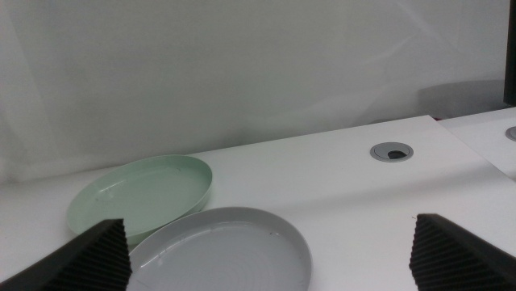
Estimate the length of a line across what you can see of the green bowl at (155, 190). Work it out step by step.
Physical size ≈ 18.7 cm
Opposite edges: (76, 233), (205, 163)
Apparent size = √((205 - 76)² + (233 - 163)²) = 147 px
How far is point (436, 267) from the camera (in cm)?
10.5
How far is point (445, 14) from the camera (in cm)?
60.0
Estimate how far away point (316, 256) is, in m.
0.354
